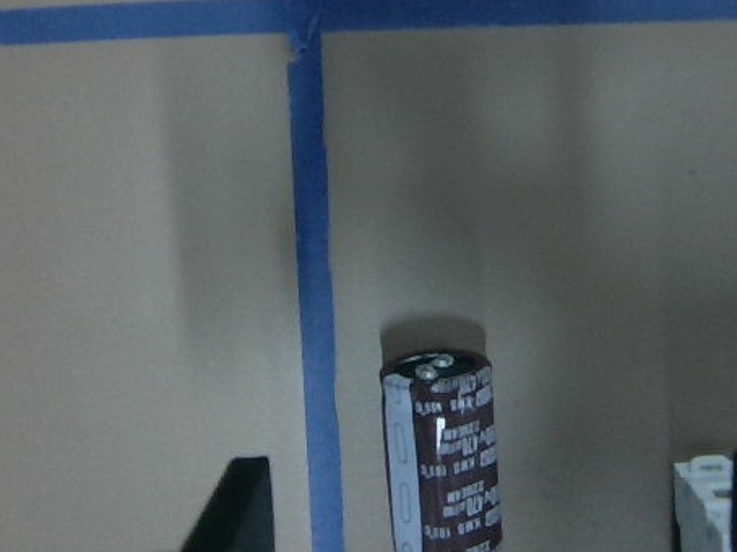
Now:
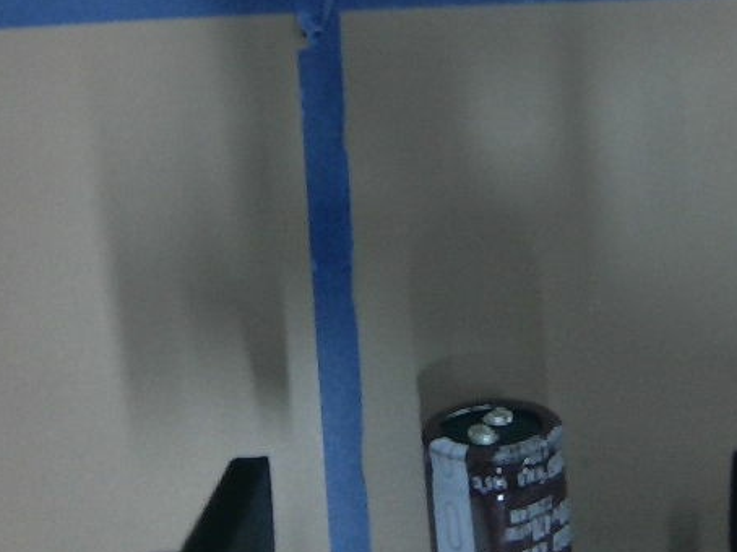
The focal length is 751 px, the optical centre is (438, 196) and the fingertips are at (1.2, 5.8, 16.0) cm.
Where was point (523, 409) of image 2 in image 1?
[463, 356]
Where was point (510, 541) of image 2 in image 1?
[444, 454]
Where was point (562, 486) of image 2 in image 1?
[489, 414]
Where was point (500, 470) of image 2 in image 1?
[437, 396]
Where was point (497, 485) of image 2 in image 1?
[434, 409]
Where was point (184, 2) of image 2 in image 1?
[196, 23]
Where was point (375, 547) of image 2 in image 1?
[345, 471]
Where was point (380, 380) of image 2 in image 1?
[350, 332]
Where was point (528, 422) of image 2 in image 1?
[464, 364]
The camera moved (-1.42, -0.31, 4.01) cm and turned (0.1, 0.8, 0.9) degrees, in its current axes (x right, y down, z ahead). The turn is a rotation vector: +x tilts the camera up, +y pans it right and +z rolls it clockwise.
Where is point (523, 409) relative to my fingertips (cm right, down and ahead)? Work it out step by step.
In image 1: (463, 356)
Lens distortion: small
With the camera's turn undone = (463, 356) rotated by (-0.1, -0.8, -0.9) degrees = (455, 357)
Shift in x = 455 - 523 = -68 px
Pixels from centre = 455 - 438 = 17 px
Depth = (focal length × move right - pixels from centre × move ahead) / shift = (751 × (-1.42) - 17 × 4.01) / (-68) = (-1066.42 - 68.17) / (-68) = -1134.59 / (-68) = 16.7 cm
Right of the camera = (x - centre x) × depth / focal length = (523 - 438) × 16.7 / 751 = 1.9 cm
Down from the camera = (y - centre y) × depth / focal length = (409 - 196) × 16.7 / 751 = 4.7 cm
From the fingertips = (right, down, depth) - fingertips = (1.9, 4.7, 16.7) - (1.2, 5.8, 16.0) = (0.7, -1.1, 0.7) cm
Between the fingers? maybe
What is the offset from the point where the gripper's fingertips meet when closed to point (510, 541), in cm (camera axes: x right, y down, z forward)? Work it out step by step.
In image 1: (444, 454)
Lens distortion: small
With the camera's turn undone = (444, 454) rotated by (-0.1, -0.8, -0.9) degrees = (438, 455)
Shift in y = 455 - 541 = -86 px
Pixels from centre = 455 - 196 = 259 px
Depth = (focal length × move down - pixels from centre × move ahead) / shift = (751 × (-0.31) - 259 × 4.01) / (-86) = (-232.81 - 1038.59) / (-86) = -1271.4 / (-86) = 14.8 cm
Right of the camera = (x - centre x) × depth / focal length = (510 - 438) × 14.8 / 751 = 1.4 cm
Down from the camera = (y - centre y) × depth / focal length = (541 - 196) × 14.8 / 751 = 6.8 cm
From the fingertips = (right, down, depth) - fingertips = (1.4, 6.8, 14.8) - (1.2, 5.8, 16.0) = (0.2, 1.0, -1.2) cm
Between the fingers? yes
